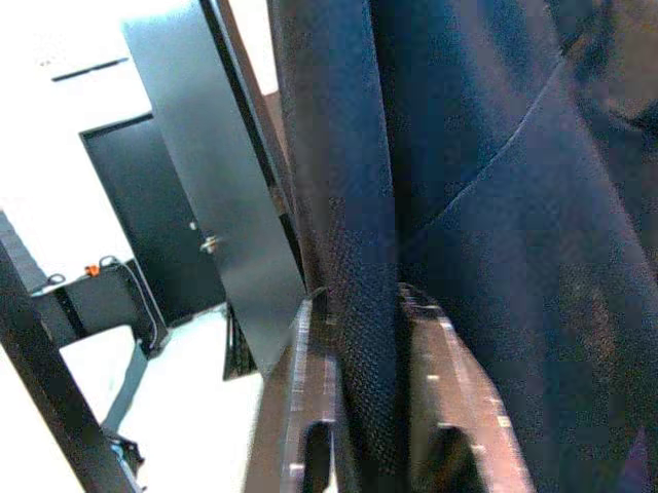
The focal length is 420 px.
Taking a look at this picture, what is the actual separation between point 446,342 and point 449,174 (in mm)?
43

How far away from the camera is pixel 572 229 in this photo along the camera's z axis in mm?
112

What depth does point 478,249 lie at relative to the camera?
9.8cm

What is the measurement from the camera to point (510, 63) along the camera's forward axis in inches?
4.09

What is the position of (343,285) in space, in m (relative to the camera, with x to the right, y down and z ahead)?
(0.002, 0.007, 0.075)

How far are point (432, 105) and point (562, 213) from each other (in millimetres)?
49

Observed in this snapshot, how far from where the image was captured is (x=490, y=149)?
10.0 cm

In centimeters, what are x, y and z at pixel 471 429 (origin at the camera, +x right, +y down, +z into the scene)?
(2.1, 2.7, 6.1)

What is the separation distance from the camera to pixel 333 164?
0.076 metres

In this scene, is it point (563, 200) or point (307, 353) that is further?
point (563, 200)

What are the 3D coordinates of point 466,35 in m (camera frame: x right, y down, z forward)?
(0.031, -0.048, 0.094)

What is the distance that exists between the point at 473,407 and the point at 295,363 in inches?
1.14

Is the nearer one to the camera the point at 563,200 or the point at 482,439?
the point at 482,439

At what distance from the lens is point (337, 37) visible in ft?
0.247

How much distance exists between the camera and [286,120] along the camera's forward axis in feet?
0.275

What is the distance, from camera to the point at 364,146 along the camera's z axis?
77 mm

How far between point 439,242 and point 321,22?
2.09 inches

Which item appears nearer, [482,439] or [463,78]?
[482,439]

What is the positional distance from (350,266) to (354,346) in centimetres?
1.4

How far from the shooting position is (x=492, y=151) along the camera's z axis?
10.0 cm

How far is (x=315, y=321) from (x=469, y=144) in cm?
5.6
